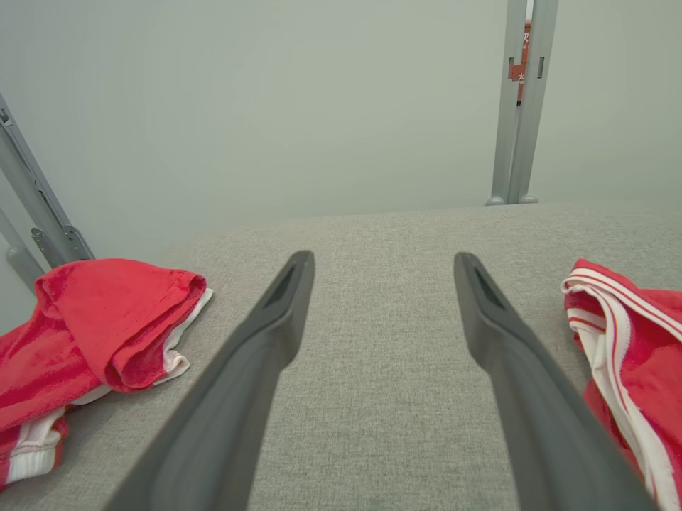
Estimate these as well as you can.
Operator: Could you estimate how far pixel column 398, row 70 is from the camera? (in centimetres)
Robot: about 58.8 cm
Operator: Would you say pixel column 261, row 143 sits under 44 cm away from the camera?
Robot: no
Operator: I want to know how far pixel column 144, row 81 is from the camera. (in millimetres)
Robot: about 653 mm
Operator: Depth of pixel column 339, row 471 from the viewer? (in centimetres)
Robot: about 18.3 cm
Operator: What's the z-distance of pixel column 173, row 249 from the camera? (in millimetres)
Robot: about 439 mm
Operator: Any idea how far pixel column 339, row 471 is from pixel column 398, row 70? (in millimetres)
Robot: about 603 mm
